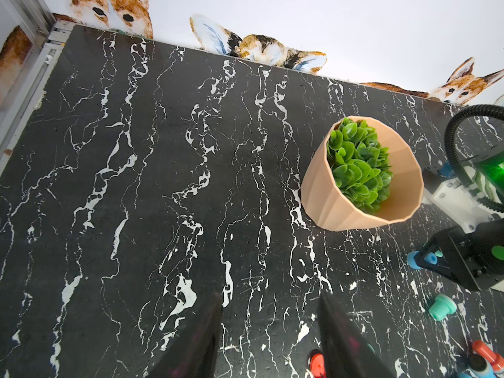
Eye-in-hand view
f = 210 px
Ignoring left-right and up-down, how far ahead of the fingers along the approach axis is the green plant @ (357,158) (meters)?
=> 0.166
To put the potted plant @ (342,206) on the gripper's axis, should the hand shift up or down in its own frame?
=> down
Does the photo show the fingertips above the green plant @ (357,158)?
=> no
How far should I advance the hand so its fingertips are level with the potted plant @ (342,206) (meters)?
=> 0.136
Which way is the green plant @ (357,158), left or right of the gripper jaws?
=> right
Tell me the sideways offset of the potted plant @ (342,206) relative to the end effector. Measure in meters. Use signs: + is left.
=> -0.078
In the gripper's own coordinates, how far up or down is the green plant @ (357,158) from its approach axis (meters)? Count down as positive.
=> -0.004
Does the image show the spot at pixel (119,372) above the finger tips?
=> no
